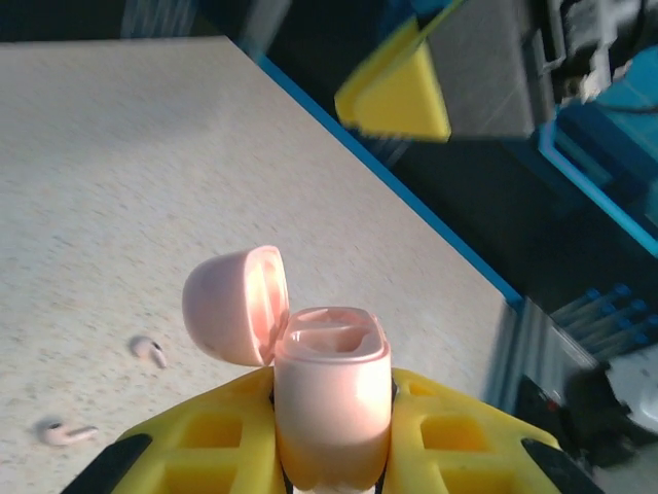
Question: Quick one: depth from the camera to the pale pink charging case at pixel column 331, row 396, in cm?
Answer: 6.7 cm.

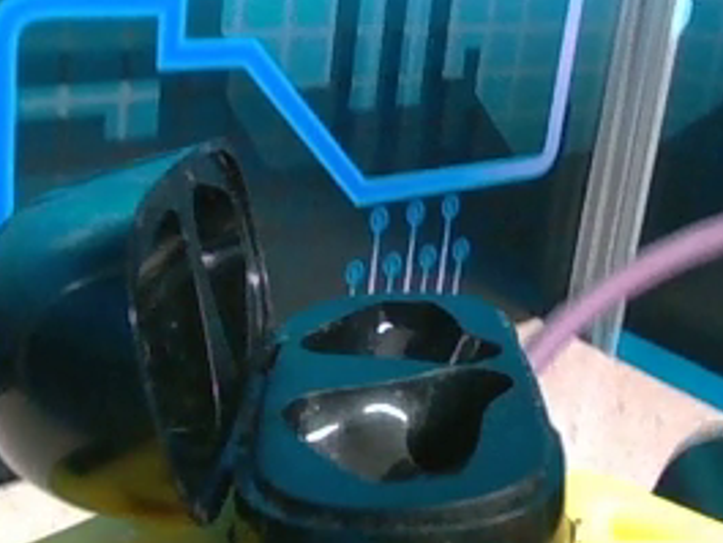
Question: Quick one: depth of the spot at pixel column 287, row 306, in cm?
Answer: 75.5 cm.

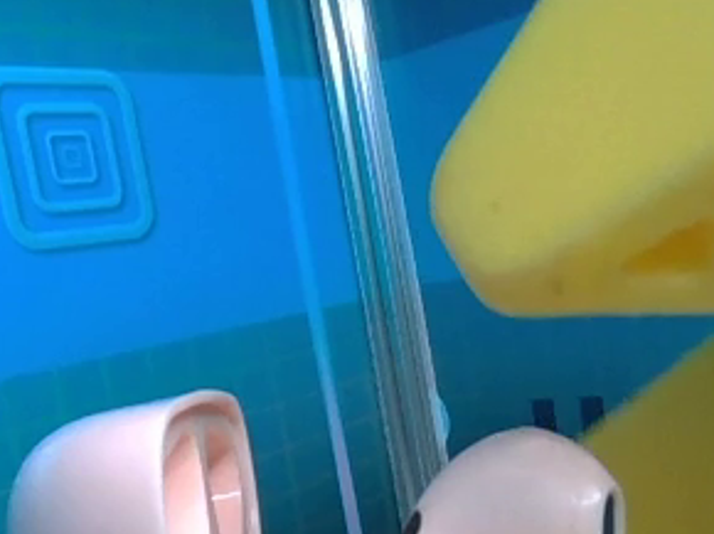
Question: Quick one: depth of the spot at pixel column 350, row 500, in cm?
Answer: 79.4 cm.

